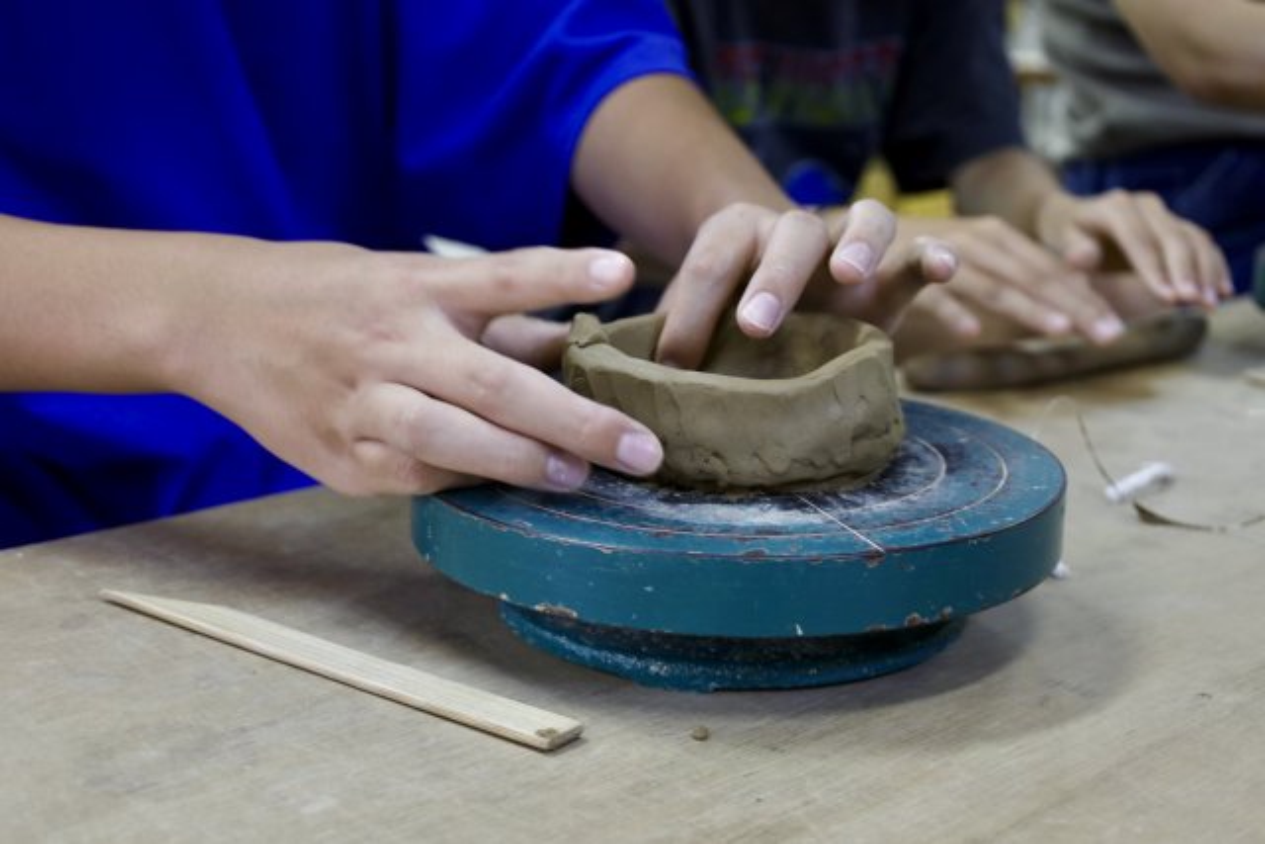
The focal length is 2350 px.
Query: Quick check: how far is the clay bowl near (750, 402) from the blue painted wheel near (763, 556)? Round it.
Result: approximately 7 centimeters
Query: Distance to the point at (510, 56) exceeds distance to the blue painted wheel near (763, 556) by how much? Round it.
Result: approximately 36 centimeters
Query: For this image, determine the depth of the clay bowl. Round it.
Result: approximately 77 centimeters
Query: Depth estimate for the wooden stick, please. Round it.
Result: approximately 76 centimeters
Query: Q: distance between the wooden stick near (362, 673) and the point at (510, 56)? Round it.
Result: approximately 41 centimeters
Query: How far is the point at (303, 451) away from the point at (99, 99)? Round it.
Result: approximately 26 centimeters
Query: Compute the depth of the point at (99, 99) in camera coordinates. Round it.
Result: approximately 99 centimeters
Query: For this image, determine the depth of the point at (0, 522). Round it.
Result: approximately 100 centimeters
